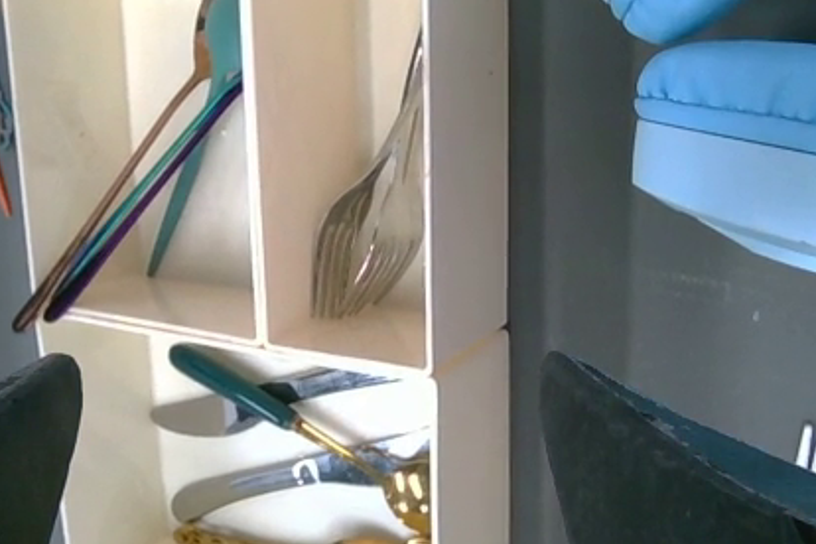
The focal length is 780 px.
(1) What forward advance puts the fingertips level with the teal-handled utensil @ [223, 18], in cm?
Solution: 22.8 centimetres.
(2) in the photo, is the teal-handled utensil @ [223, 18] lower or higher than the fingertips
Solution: In the photo, the teal-handled utensil @ [223, 18] appears higher than the fingertips.
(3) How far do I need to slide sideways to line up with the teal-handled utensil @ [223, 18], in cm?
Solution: Roughly 4.2 centimetres left for the teal-handled utensil @ [223, 18].
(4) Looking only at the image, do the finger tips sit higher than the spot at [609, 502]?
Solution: Yes.
